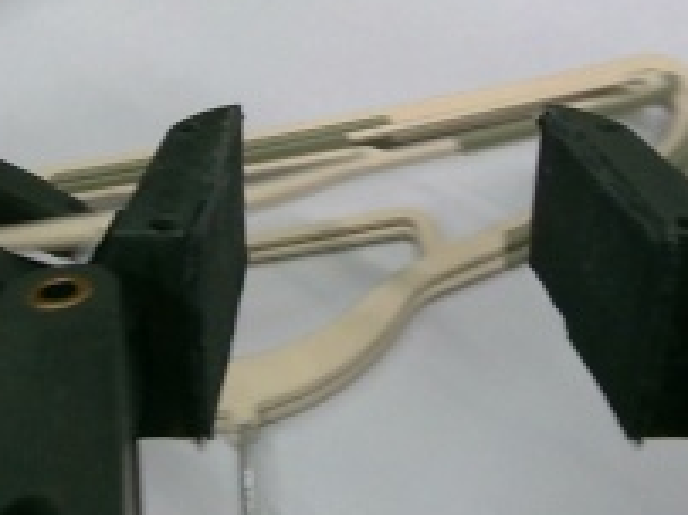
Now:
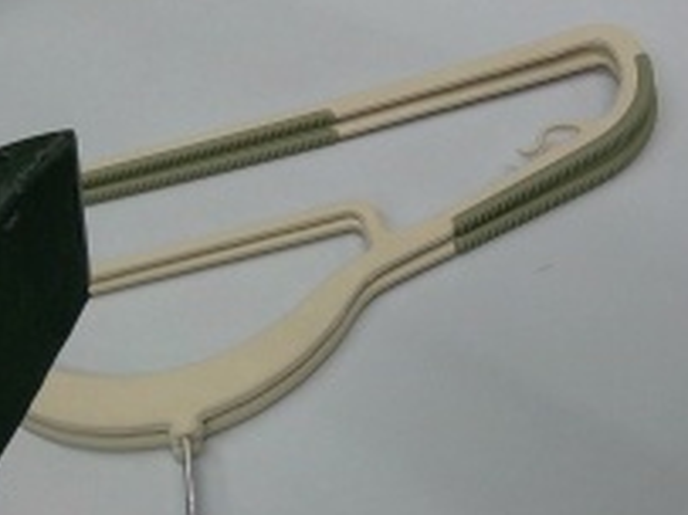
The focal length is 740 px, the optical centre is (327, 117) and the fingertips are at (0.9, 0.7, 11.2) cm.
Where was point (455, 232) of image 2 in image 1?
[506, 246]
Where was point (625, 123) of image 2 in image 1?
[677, 156]
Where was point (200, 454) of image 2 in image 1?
[255, 442]
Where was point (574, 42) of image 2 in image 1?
[631, 70]
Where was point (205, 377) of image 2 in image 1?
[265, 369]
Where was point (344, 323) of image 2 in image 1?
[396, 326]
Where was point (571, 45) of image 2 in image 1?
[628, 74]
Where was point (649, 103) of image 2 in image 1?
out of view
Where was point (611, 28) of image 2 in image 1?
[669, 59]
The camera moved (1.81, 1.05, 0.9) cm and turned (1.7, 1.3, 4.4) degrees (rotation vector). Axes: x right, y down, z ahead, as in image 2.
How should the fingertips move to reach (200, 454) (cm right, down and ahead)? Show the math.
In image 1: (255, 442)
Lens distortion: small
Without the rotation = (255, 442) rotated by (-1.7, -1.3, -4.4) degrees = (263, 475)
Shift in x = 263 − 200 = 63 px
Pixels from centre = 263 − 327 = -64 px
Depth = (focal length × move right − pixels from centre × move ahead) / shift = (740 × 1.81 − (-64) × 0.9) / 63 = (1339.4 − (-57.6)) / 63 = 1397 / 63 = 22.2 cm
Right of the camera = (x − centre x) × depth / focal length = (200 − 327) × 22.2 / 740 = -3.8 cm
Down from the camera = (y − centre y) × depth / focal length = (454 − 117) × 22.2 / 740 = 10.1 cm
Offset = (right, down, depth) − fingertips = (-3.8, 10.1, 22.2) − (0.9, 0.7, 11.2) = (-4.7, 9.4, 11.0) cm
Between the fingers? no
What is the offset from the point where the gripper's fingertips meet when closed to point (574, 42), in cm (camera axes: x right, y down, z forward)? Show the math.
In image 1: (631, 70)
Lens distortion: small
Without the rotation = (631, 70) rotated by (-1.7, -1.3, -4.4) degrees = (607, 70)
Shift in x = 607 − 574 = 33 px
Pixels from centre = 607 − 327 = 280 px
Depth = (focal length × move right − pixels from centre × move ahead) / shift = (740 × 1.81 − 280 × 0.9) / 33 = (1339.4 − 252) / 33 = 1087.4 / 33 = 33.0 cm
Right of the camera = (x − centre x) × depth / focal length = (574 − 327) × 33.0 / 740 = 11.0 cm
Down from the camera = (y − centre y) × depth / focal length = (42 − 117) × 33.0 / 740 = -3.3 cm
Offset = (right, down, depth) − fingertips = (11.0, -3.3, 33.0) − (0.9, 0.7, 11.2) = (10.1, -4.0, 21.8) cm
Between the fingers? no
